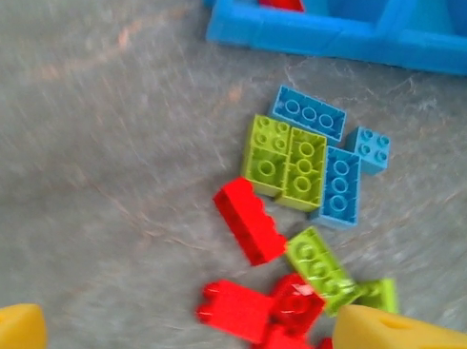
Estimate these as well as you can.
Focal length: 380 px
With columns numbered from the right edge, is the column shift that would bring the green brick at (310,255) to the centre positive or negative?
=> positive
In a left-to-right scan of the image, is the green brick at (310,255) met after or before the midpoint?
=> after
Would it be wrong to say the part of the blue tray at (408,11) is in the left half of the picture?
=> yes
